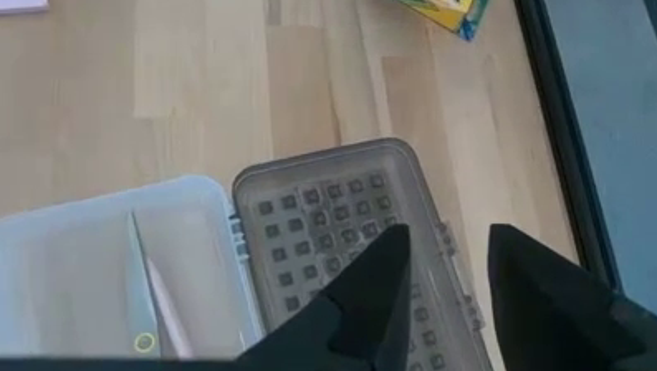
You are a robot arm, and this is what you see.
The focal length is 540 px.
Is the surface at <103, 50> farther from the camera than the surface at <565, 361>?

yes

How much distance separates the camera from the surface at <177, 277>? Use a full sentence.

The surface at <177, 277> is at a depth of 13.9 inches.

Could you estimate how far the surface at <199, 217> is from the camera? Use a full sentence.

The surface at <199, 217> appears at a camera distance of 14.3 inches.

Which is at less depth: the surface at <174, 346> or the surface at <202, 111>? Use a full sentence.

Depth-wise, of the surface at <174, 346> and the surface at <202, 111>, the nearer is the surface at <174, 346>.

